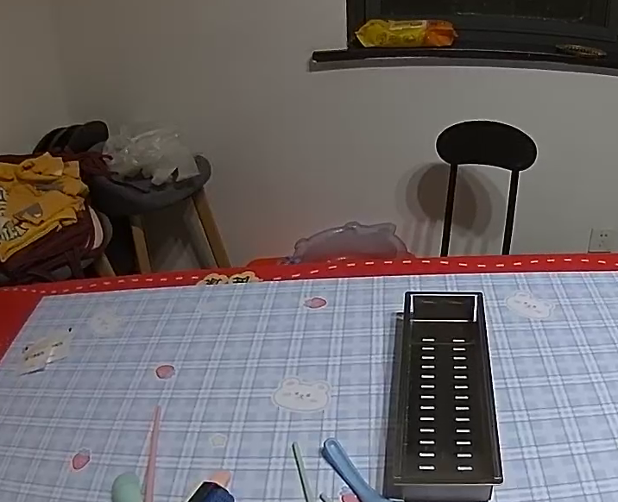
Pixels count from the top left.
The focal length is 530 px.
<question>Please tell me the depth of pixel <501, 230> as seen from the camera. Answer in cm. No need to be exact.</question>
<answer>153 cm</answer>
<question>Need depth of pixel <352, 384> from the camera. Answer in cm. No need to be exact.</question>
<answer>59 cm</answer>
<question>For this image, determine the depth of the metal perforated utensil tray at <444, 396>. Answer in cm. No need to be exact.</question>
<answer>55 cm</answer>
<question>What's the distance to pixel <476, 11> from the camera position (cm)? No need to be exact.</question>
<answer>134 cm</answer>
<question>dist pixel <501, 230> to the metal perforated utensil tray at <444, 396> (cm)? No need to be exact.</question>
<answer>109 cm</answer>
<question>Range to pixel <124, 196> (cm)? No need to be exact.</question>
<answer>124 cm</answer>
